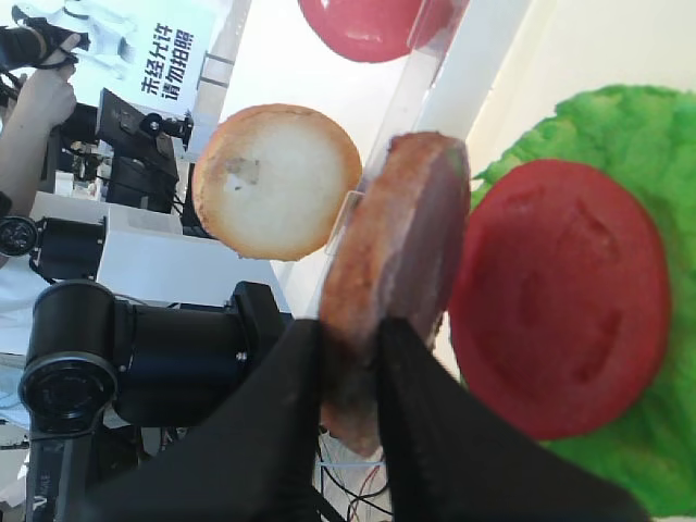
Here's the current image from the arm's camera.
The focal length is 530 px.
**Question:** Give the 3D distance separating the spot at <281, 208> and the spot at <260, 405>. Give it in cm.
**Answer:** 22.6

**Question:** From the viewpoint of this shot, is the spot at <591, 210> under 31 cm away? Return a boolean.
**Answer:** True

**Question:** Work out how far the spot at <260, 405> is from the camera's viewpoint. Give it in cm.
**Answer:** 8.2

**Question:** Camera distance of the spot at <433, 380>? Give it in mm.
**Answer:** 90

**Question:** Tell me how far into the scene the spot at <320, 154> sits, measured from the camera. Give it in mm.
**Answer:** 295

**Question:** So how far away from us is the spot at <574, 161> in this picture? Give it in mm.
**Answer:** 170

